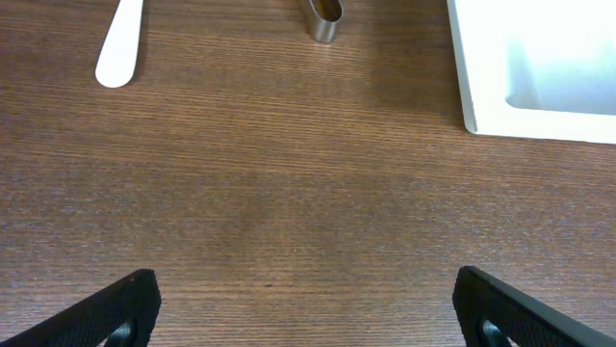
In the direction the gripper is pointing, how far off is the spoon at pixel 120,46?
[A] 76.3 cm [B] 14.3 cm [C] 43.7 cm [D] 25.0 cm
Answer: B
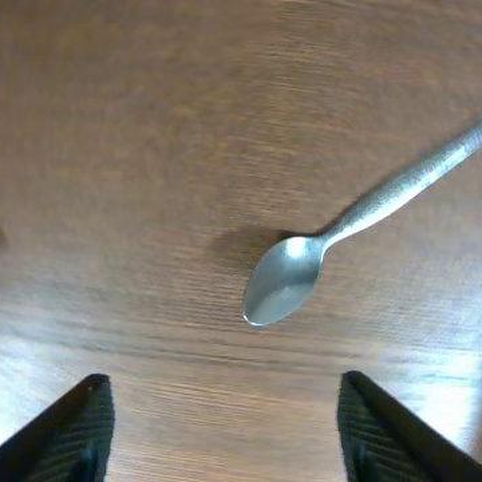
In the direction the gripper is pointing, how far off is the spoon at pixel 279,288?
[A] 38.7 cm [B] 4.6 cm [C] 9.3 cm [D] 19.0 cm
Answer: C
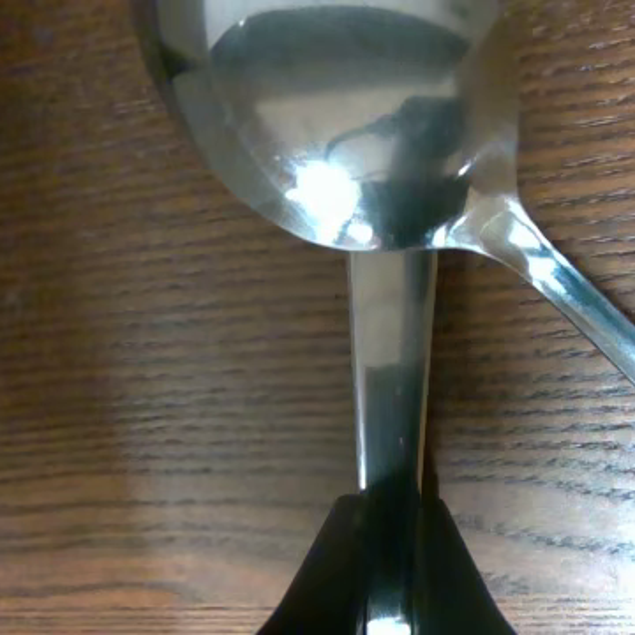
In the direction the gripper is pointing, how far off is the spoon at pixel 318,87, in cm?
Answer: 1.3 cm
